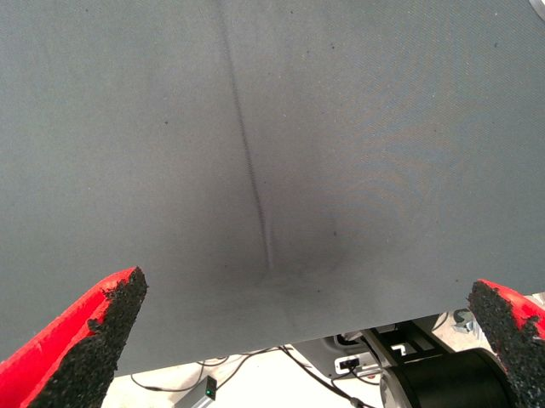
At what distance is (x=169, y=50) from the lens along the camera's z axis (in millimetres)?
181

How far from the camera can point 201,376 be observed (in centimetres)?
132.0

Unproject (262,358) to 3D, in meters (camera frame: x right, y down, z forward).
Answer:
(-0.062, 0.601, 1.310)

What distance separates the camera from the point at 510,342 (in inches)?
3.10

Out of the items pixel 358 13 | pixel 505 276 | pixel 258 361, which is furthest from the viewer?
pixel 258 361

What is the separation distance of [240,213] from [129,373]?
0.490ft

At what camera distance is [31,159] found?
0.631 feet

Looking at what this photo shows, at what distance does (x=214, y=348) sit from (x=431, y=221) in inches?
7.13

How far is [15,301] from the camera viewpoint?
218 millimetres

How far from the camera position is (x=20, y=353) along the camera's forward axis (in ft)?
0.206

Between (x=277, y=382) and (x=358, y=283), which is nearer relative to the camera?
(x=358, y=283)

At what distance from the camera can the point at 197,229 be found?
215 mm

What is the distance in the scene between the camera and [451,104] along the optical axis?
0.207 m

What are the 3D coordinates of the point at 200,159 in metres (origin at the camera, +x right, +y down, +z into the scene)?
(-0.047, -0.029, 0.202)

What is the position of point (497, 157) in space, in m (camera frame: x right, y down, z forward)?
(0.148, -0.034, 0.221)

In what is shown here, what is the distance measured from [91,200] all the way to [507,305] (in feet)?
0.697

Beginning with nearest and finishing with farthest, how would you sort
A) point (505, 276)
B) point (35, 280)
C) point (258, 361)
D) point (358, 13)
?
point (358, 13)
point (35, 280)
point (505, 276)
point (258, 361)

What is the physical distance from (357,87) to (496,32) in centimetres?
9.0

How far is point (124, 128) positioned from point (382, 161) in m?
0.159

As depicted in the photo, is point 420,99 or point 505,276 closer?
point 420,99

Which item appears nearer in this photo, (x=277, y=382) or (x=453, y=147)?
(x=453, y=147)

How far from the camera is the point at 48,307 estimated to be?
22.1 cm
